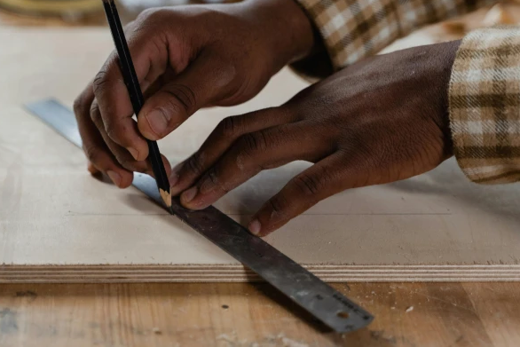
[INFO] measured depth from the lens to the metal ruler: 72.2cm
